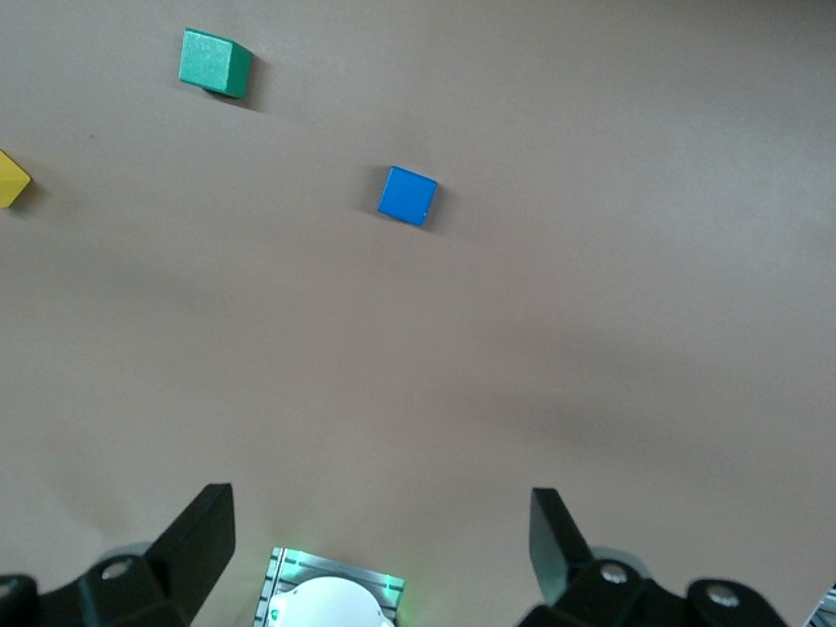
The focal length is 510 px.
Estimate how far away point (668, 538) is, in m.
0.699
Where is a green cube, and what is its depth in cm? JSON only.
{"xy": [213, 62], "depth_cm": 49.0}
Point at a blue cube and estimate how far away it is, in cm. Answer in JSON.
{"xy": [408, 192], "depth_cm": 52.7}
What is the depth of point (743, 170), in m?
0.558
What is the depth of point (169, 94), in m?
0.548
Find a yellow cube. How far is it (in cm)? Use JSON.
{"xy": [16, 179], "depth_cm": 55.6}
